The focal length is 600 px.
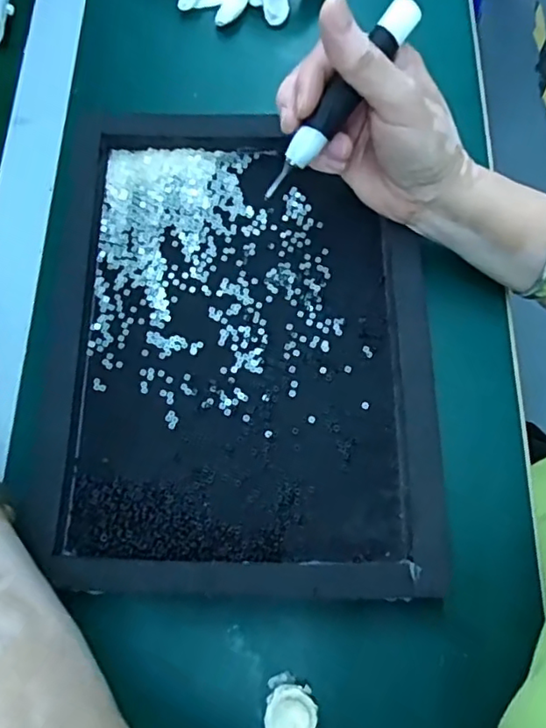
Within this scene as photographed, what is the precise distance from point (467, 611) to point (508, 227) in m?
0.21

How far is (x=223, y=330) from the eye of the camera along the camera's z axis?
36.1cm

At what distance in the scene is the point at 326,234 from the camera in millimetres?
386

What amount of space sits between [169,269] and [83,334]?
0.07 metres

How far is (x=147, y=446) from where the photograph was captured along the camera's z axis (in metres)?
0.34

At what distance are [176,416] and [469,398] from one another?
18.5 centimetres

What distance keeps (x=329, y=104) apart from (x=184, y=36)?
0.22m

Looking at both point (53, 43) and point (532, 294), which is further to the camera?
point (53, 43)

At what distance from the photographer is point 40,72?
0.46m

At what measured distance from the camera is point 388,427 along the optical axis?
337 mm

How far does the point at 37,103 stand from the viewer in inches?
17.44

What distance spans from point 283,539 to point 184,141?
26.4 centimetres

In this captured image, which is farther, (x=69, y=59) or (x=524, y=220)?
(x=69, y=59)

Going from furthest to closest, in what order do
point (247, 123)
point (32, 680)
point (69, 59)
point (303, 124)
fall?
point (69, 59) > point (247, 123) > point (303, 124) > point (32, 680)

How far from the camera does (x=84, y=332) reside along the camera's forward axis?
0.37 meters

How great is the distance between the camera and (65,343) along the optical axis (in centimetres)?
36.7

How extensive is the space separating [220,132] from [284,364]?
16.4 cm

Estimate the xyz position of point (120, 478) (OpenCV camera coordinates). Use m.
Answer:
(-0.083, 0.062, 0.327)

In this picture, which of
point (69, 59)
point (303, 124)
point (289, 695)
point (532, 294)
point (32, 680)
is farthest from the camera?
point (69, 59)

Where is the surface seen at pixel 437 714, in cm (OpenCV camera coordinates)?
(8.2, 17.4, 29.6)

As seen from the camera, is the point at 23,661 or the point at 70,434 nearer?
the point at 23,661

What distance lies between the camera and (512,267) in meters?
0.35

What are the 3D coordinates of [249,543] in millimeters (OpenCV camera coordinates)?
(-12, 94, 314)
